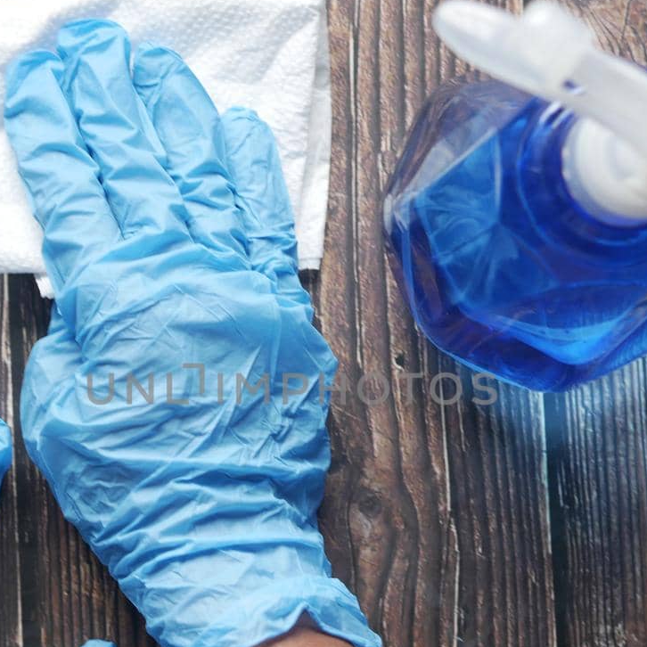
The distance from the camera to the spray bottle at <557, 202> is 366 millimeters.
